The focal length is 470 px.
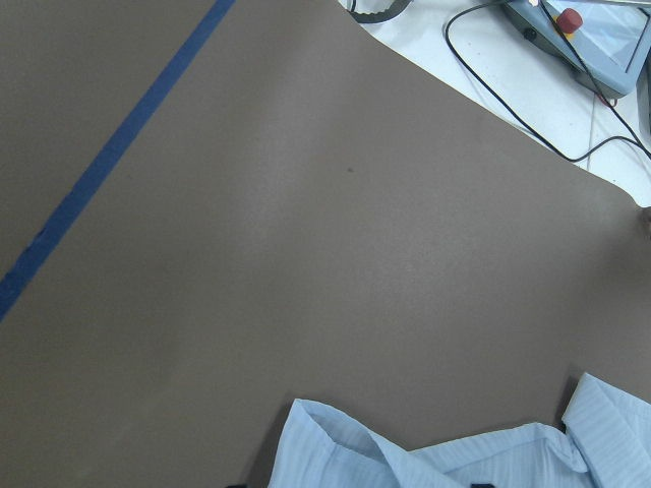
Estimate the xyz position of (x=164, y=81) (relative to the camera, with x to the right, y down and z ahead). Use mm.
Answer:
(-93, -95, 272)

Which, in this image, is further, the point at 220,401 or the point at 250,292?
the point at 250,292

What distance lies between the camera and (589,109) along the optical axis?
0.606 m

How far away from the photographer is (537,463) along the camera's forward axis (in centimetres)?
27.5

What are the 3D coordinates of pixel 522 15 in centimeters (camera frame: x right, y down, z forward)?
(24.3, -28.6, 58.4)

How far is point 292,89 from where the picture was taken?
305 mm

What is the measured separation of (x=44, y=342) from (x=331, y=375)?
13.5 cm

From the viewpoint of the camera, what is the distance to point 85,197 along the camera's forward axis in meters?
0.233

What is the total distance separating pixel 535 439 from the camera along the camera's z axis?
28.1cm

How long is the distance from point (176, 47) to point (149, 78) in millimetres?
30

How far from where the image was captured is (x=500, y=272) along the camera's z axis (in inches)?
12.48

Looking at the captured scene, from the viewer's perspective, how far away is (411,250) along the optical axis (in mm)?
296

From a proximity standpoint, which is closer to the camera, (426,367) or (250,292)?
(250,292)

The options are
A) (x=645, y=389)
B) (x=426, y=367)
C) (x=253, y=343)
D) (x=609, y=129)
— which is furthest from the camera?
(x=609, y=129)

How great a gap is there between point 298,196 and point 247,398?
0.116 metres

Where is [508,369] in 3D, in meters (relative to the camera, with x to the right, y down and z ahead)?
(0.112, 0.076, 0.292)

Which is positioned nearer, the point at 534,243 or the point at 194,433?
the point at 194,433

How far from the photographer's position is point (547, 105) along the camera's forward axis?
22.67 inches

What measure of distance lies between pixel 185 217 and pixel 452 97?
226 millimetres

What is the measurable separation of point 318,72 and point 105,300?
0.652 ft

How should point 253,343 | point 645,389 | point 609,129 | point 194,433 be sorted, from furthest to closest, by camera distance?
point 609,129, point 645,389, point 253,343, point 194,433

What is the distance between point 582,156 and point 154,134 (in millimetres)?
506

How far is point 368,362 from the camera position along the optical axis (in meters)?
0.259
